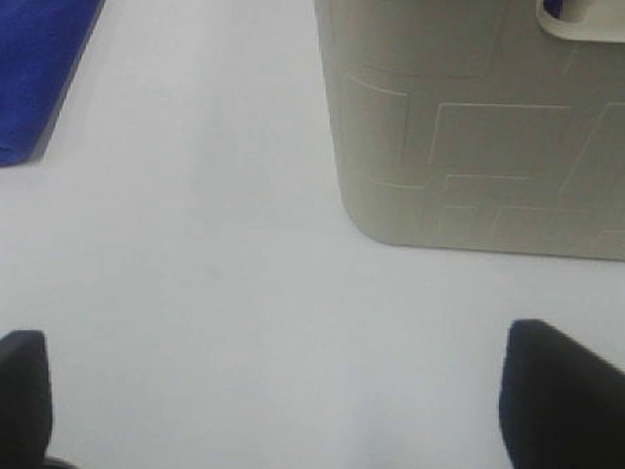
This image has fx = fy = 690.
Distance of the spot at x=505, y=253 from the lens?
37 centimetres.
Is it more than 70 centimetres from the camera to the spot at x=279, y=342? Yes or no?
No.
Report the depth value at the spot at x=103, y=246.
38 centimetres.
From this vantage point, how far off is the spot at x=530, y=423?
11 centimetres.
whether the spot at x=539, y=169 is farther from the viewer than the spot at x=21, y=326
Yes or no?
No.
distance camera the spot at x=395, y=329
35 centimetres.
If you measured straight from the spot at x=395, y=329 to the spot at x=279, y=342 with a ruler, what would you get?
6 centimetres.
